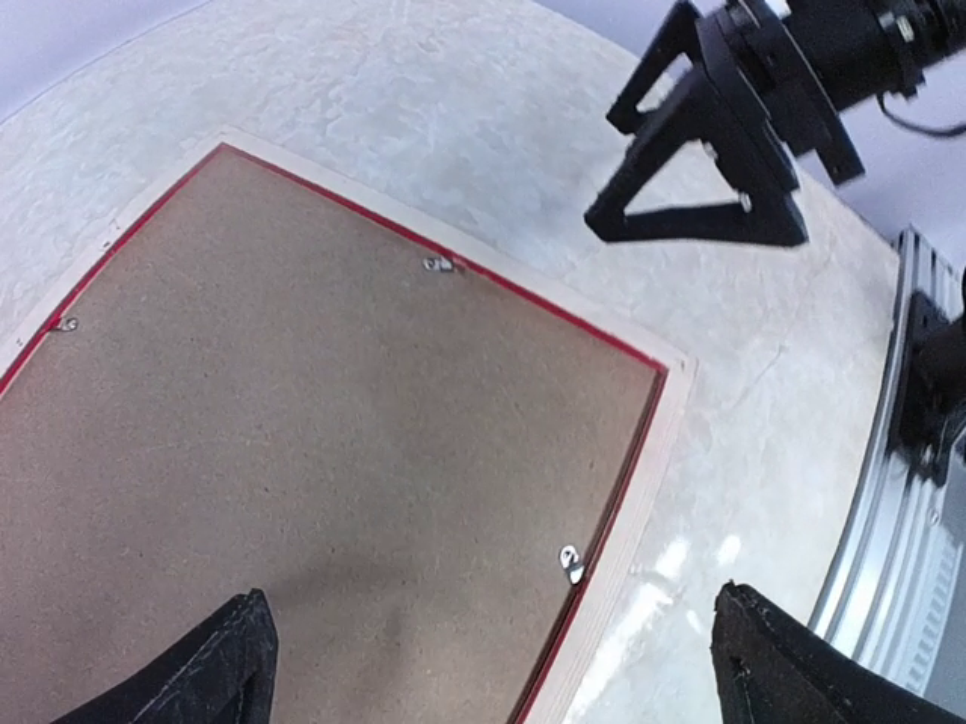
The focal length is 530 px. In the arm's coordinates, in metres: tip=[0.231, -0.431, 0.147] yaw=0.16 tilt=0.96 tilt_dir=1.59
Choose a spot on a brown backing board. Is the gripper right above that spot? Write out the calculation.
Brown backing board: pixel (334, 426)
Spot straight below the gripper: (433, 626)
Error right in the picture ≈ -0.048 m
Error up in the picture ≈ 0.091 m
Picture right, in the arm's axes = (cos(yaw), sin(yaw)) = (cos(0.16), sin(0.16)) = (0.987, 0.159)
Picture up, in the arm's axes = (-sin(yaw), cos(yaw)) = (-0.159, 0.987)
Move = error right × picture right + error up × picture up = -0.048 × (0.987, 0.159) + 0.091 × (-0.159, 0.987) = (-0.062, 0.082) m
New position = tip + move = (0.231, -0.431) + (-0.062, 0.082) = (0.169, -0.349) m
Distance to move = √((-0.062)² + 0.082²) = 0.103 m
Lined up (within 0.02 m)? 0.103 ≥ 0.02, so no
